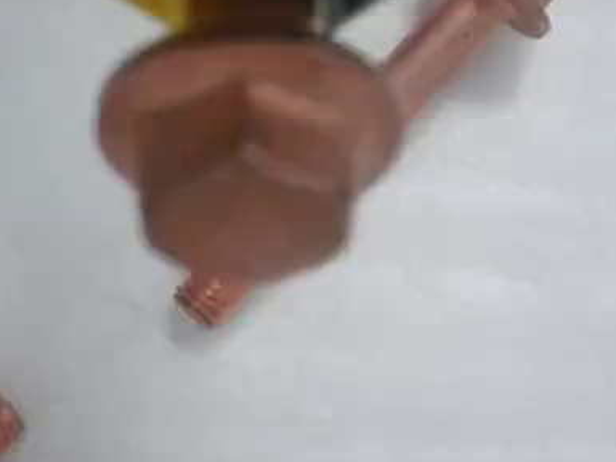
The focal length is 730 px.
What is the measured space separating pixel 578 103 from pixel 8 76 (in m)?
0.183

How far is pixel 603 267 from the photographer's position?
9.24 inches

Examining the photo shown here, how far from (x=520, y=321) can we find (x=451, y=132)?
63mm

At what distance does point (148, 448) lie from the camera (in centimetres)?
24.6

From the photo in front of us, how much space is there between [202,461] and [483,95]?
0.149m

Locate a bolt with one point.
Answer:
(244,146)

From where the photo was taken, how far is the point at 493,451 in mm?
243

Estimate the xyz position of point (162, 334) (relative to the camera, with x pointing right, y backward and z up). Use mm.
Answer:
(-48, -242, -34)

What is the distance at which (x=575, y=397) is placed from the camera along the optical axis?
24.0 centimetres

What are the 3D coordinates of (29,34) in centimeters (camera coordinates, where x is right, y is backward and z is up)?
(-9.2, -23.1, 6.4)

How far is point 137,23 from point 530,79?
0.413ft

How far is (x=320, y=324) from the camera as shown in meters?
0.240

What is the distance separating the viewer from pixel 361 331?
0.786ft

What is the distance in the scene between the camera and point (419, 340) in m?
0.239

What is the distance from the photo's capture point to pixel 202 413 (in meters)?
0.244
